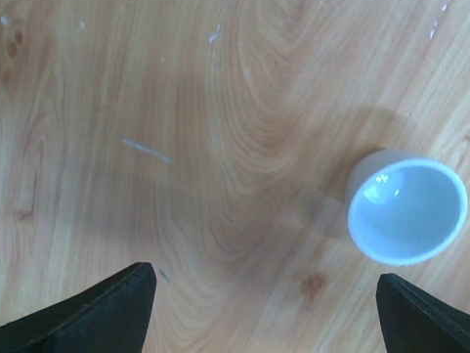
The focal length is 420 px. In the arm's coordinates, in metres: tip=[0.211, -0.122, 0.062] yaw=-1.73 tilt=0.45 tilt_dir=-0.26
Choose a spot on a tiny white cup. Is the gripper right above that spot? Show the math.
Tiny white cup: pixel (406, 199)
Where the gripper would land: (261, 216)
Offset right in the image ≈ 0.059 m
Offset up in the image ≈ 0.018 m
Image right, in the arm's axes = (cos(yaw), sin(yaw)) = (cos(-1.73), sin(-1.73)) = (-0.159, -0.987)
Image up, in the arm's axes = (-sin(yaw), cos(yaw)) = (0.987, -0.159)
Move = offset right × image right + offset up × image up = 0.059 × (-0.159, -0.987) + 0.018 × (0.987, -0.159) = (0.008, -0.061) m
Goal = tip + move = (0.211, -0.122) + (0.008, -0.061) = (0.219, -0.183) m
Length of the move = √(0.008² + (-0.061)²) = 0.062 m
Lined up (within 0.02 m)? 0.062 ≥ 0.02, so no
